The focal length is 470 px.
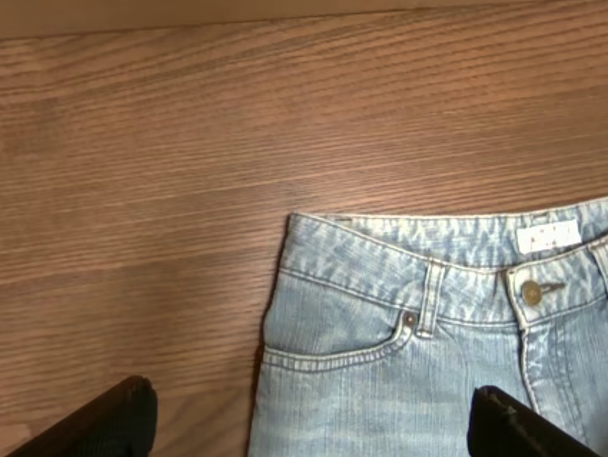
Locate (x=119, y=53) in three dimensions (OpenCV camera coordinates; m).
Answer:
(-0.129, -0.122, 0.330)

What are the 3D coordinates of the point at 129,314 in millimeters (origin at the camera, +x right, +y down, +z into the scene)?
(-114, 56, 306)

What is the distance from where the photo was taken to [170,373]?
0.994ft

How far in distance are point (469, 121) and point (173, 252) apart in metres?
0.235

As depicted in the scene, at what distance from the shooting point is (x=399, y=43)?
0.350 meters

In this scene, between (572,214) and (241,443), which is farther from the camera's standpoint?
(572,214)

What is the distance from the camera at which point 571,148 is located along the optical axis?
0.352 meters

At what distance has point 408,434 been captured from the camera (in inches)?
12.23

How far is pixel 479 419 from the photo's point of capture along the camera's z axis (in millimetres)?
89

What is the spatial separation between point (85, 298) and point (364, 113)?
0.753 ft

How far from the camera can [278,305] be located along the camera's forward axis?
31.4 cm

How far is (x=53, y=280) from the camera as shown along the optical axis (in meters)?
0.305

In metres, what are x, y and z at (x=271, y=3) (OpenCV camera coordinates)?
(-0.022, -0.152, 0.317)

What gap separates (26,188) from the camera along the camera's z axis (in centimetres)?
31.1

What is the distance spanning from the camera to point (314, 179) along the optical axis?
0.330 m

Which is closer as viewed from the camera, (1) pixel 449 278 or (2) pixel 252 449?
(2) pixel 252 449

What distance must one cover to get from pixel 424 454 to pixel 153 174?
0.265m

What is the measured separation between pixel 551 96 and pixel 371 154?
0.502ft

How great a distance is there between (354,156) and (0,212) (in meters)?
0.240

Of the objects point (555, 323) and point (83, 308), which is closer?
point (83, 308)

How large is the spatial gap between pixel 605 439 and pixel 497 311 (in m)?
0.119
